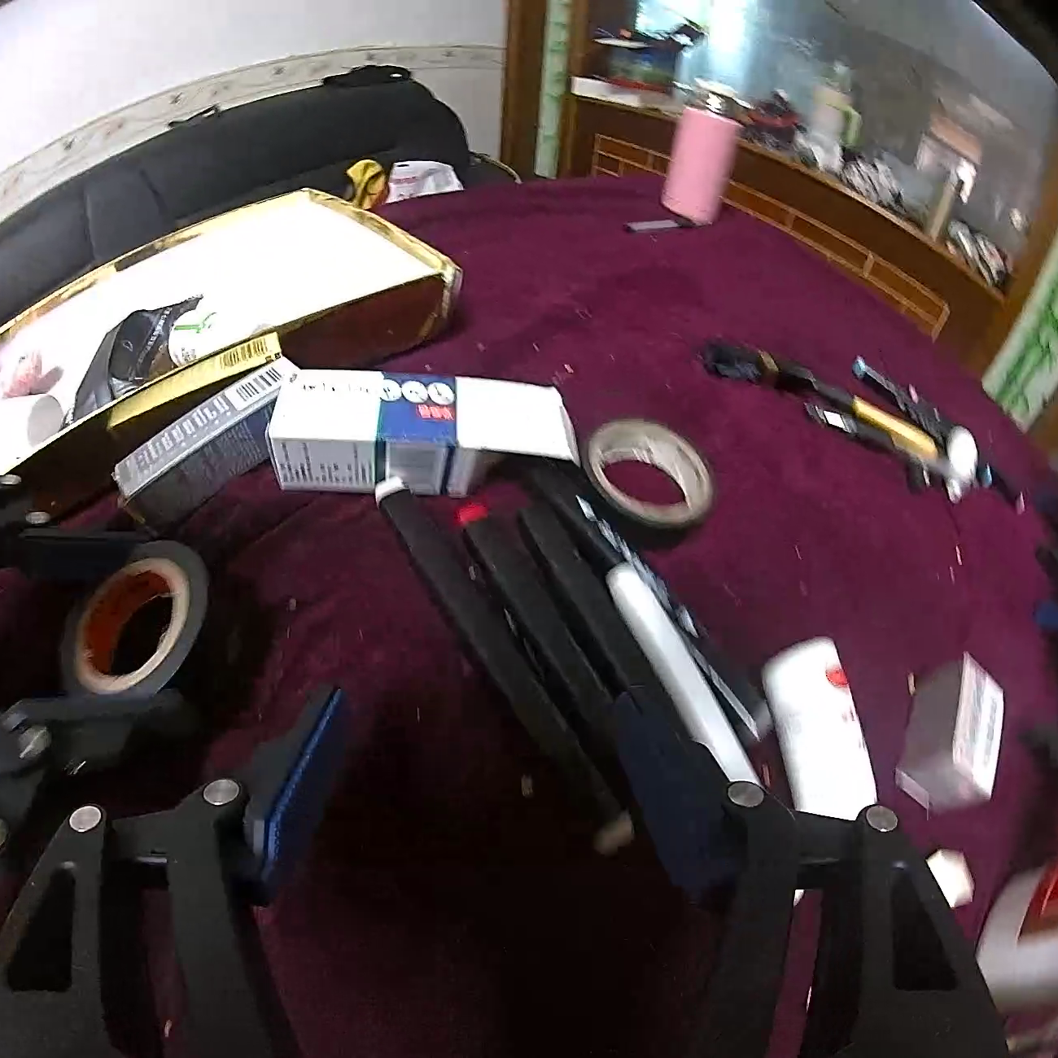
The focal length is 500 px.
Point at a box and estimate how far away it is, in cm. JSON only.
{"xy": [345, 431], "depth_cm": 16.3}
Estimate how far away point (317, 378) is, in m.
0.17
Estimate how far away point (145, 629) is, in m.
0.15
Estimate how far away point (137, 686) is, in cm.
10.9
